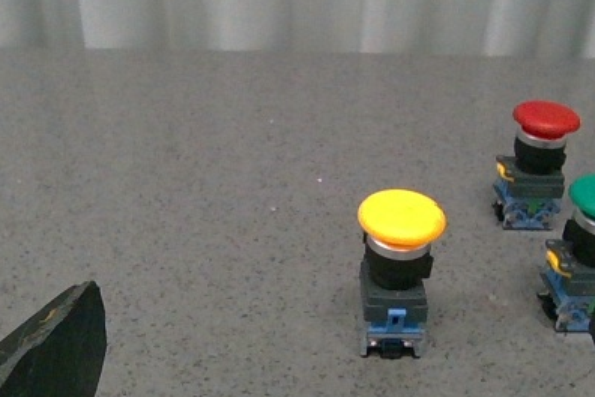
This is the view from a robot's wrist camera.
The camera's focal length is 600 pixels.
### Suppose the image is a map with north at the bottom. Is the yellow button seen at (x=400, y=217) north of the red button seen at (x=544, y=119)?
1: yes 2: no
1

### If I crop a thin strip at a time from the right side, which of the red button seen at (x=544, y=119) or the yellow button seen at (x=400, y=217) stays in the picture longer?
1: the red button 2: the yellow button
2

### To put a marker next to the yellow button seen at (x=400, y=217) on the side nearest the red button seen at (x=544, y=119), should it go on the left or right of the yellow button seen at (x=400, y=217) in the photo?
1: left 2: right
2

